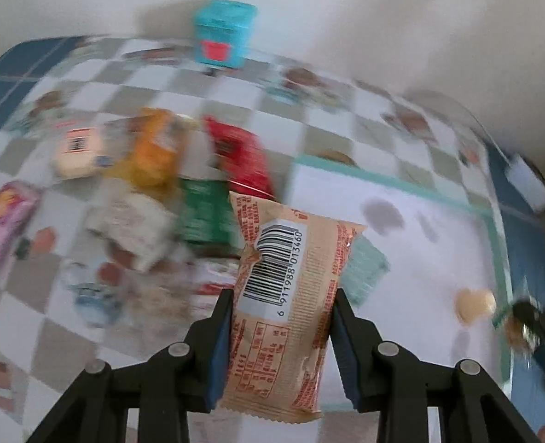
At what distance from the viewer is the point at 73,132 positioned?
0.744 ft

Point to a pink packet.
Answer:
[2, 221]

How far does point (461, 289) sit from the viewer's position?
0.277 meters

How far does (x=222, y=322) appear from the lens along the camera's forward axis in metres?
0.093

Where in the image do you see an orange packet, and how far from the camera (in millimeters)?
(157,152), 241 millimeters

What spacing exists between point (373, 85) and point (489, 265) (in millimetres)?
341

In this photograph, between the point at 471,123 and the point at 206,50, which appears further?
the point at 471,123

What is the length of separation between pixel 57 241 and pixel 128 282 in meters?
0.093

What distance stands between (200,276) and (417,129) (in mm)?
392

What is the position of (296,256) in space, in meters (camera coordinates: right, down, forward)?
(0.009, 0.014, 0.110)

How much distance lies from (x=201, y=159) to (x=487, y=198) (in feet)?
1.440

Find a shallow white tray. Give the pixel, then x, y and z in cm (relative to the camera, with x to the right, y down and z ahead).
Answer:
(414,203), at (17.4, -2.3, 31.5)

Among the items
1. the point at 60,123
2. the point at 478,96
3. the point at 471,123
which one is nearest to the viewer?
the point at 60,123

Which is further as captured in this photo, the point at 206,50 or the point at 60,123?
the point at 206,50

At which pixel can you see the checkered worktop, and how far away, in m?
[51,350], 0.176 m

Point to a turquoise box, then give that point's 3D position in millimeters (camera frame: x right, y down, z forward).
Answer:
(223,32), at (-67, -255, 317)

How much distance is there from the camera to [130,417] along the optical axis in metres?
0.169

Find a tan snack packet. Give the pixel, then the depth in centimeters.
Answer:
(295,304), 10.4 centimeters

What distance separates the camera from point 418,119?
0.405 meters

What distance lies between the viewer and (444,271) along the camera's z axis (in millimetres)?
285

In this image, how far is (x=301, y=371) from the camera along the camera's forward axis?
3.85 inches

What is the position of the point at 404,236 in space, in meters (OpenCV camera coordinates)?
(0.149, 0.016, 0.295)

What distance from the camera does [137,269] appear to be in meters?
0.215
